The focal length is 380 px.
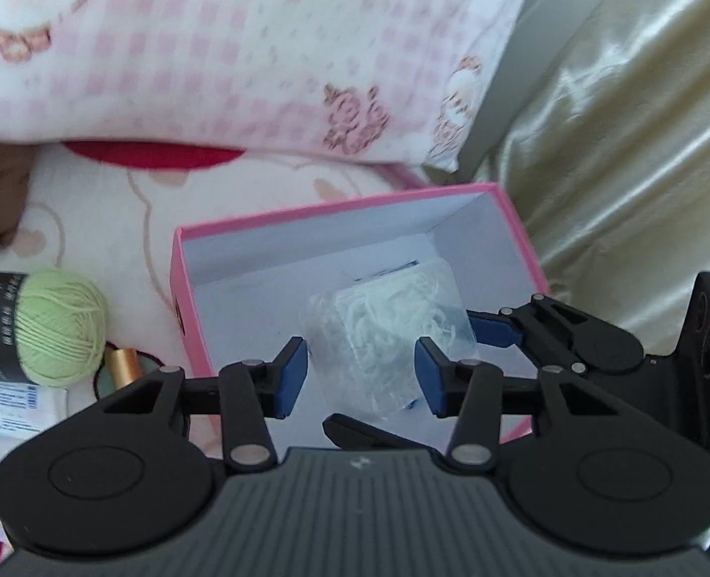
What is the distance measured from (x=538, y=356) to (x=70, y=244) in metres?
0.33

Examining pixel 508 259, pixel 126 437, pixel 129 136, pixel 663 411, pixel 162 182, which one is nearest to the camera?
pixel 126 437

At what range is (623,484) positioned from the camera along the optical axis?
0.152ft

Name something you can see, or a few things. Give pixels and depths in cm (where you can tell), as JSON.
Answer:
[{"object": "gold curtain", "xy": [633, 148], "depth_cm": 47.9}, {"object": "clear box", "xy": [386, 350]}, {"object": "small white packet", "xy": [2, 396]}, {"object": "green yarn ball", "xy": [47, 325], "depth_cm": 16.2}, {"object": "gold-capped bottle", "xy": [123, 365], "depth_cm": 22.2}, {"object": "pink box", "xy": [355, 209], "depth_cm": 25.7}]

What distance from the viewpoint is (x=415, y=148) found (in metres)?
0.41

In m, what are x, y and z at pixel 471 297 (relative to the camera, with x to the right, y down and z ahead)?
(0.124, 0.010, 0.389)

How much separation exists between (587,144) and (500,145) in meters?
0.17

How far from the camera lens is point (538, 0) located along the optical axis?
0.57 m

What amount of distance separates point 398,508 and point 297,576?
0.063 ft

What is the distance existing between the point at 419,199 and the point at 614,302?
52.4cm

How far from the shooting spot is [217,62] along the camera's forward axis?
0.23m

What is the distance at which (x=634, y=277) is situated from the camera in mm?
541

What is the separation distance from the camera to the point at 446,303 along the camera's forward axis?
0.18m

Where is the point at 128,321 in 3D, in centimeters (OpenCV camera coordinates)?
(-16.9, 2.8, 24.5)

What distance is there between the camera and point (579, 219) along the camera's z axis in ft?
1.94

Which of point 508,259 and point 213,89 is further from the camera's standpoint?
point 508,259

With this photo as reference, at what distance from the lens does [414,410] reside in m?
0.34

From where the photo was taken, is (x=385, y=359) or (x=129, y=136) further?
(x=129, y=136)
